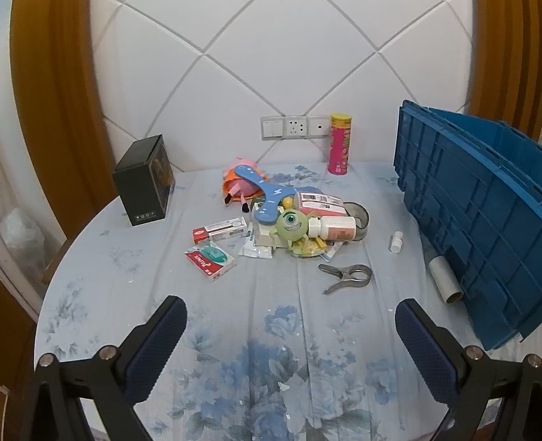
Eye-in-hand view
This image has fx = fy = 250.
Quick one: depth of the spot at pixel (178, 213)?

70.7 centimeters.

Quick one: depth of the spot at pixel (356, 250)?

54.3 centimeters.

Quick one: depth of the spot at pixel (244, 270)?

52.5 centimeters.

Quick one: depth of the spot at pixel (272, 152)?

91.5 centimeters.

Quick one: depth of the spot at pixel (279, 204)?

62.6 centimeters.

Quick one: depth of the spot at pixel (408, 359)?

32.8 centimeters.

